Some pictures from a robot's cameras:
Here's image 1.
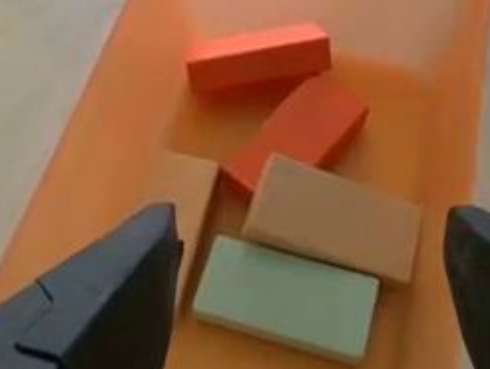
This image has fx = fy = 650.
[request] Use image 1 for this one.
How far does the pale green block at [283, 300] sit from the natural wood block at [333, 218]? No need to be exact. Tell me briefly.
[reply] I get 34 mm.
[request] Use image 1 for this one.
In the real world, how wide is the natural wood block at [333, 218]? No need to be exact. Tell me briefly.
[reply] Just about 31 mm.
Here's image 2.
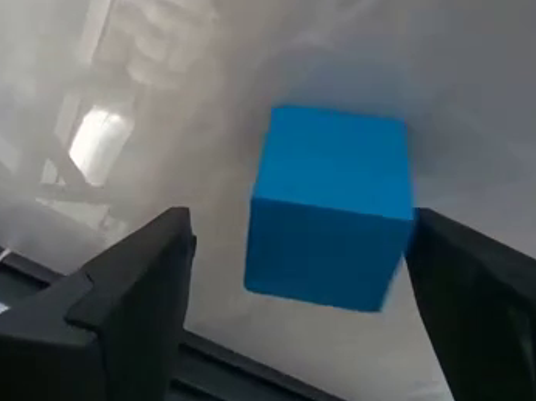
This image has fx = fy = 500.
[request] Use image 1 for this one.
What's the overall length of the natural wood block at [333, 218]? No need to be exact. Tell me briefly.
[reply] Roughly 60 mm at its longest.
